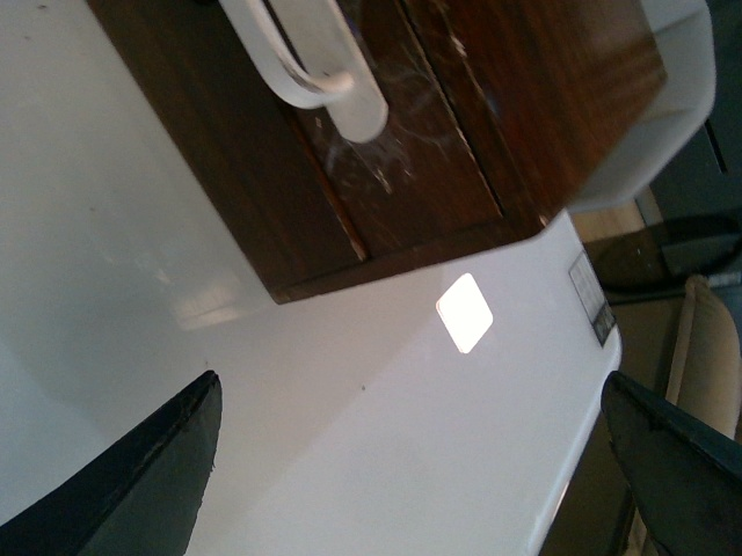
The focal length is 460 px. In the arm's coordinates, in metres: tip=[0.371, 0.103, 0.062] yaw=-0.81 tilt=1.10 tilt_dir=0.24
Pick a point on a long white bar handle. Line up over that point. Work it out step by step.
Long white bar handle: pixel (339, 81)
Where the gripper would land: (97, 424)
Error right in the picture ~ 0.010 m
Error up in the picture ~ 0.121 m
Picture right, in the arm's axes = (cos(yaw), sin(yaw)) = (cos(-0.81), sin(-0.81)) = (0.689, -0.724)
Picture up, in the arm's axes = (-sin(yaw), cos(yaw)) = (0.724, 0.689)
Move = error right * picture right + error up * picture up = 0.010 * (0.689, -0.724) + 0.121 * (0.724, 0.689) = (0.094, 0.076) m
New position = tip + move = (0.371, 0.103) + (0.094, 0.076) = (0.465, 0.179) m
Distance to move = sqrt(0.094**2 + 0.076**2) = 0.121 m
Already lined up (within 0.02 m)? 0.121 >= 0.02, so no
